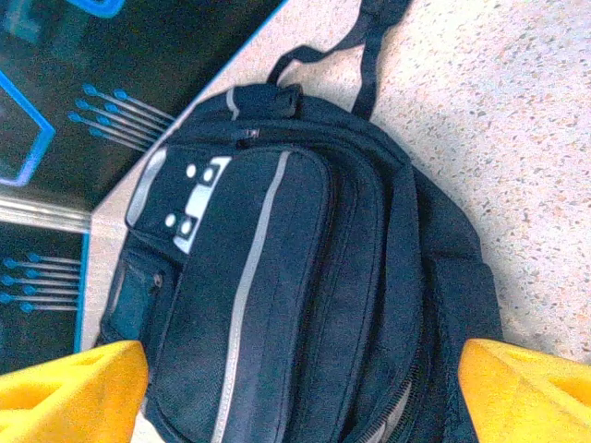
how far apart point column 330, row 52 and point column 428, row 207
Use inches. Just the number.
8.7
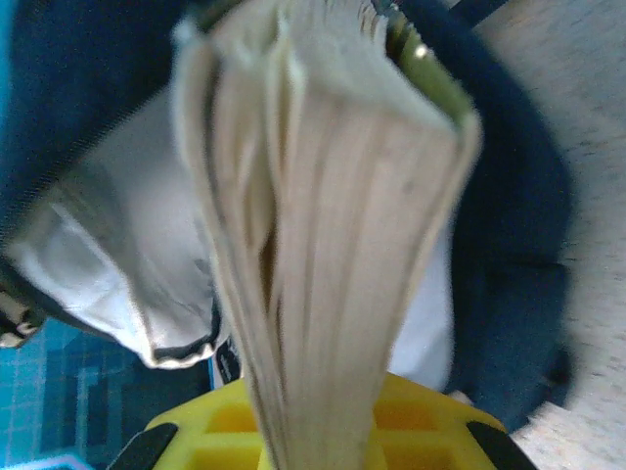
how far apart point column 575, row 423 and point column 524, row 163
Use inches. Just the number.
5.5
